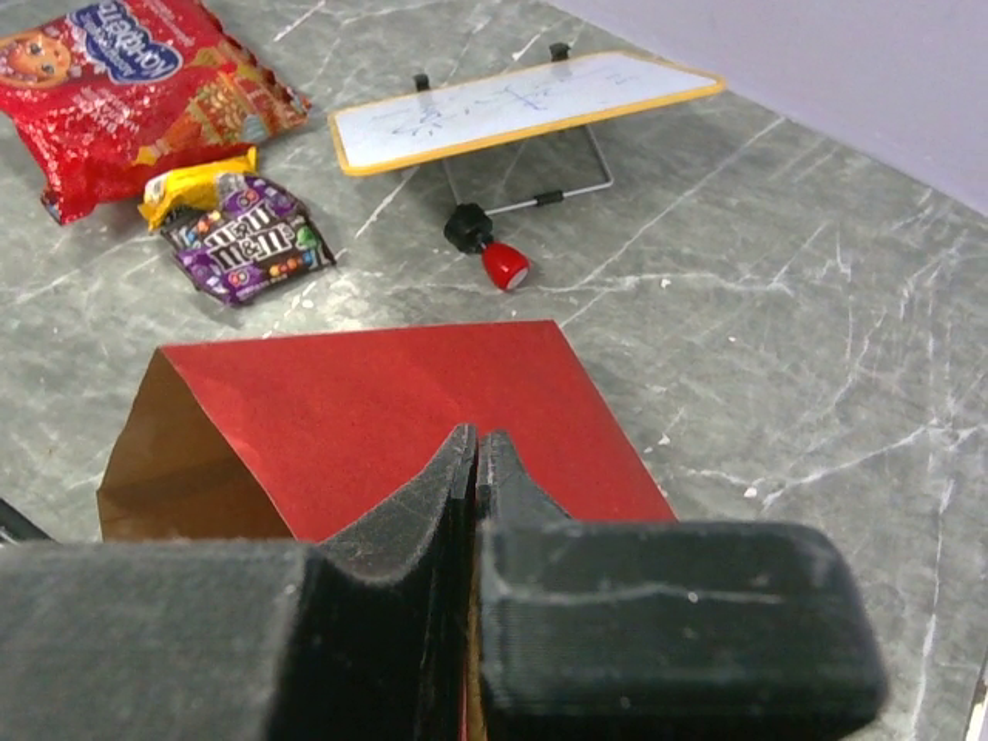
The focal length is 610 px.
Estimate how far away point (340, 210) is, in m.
0.56
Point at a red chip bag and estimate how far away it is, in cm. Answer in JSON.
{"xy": [121, 93], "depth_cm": 51.3}
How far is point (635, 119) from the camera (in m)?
0.62
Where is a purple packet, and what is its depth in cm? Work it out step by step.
Position in the image: (258, 243)
Opposite edges: (187, 272), (305, 205)
Size in pixels = √((305 − 187)² + (272 − 205)²) = 136 px
Physical size ≈ 11.1 cm
Depth = focal length × physical size / size in pixels = 610 × 11.1 / 136 = 49.8 cm
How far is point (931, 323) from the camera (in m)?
0.54
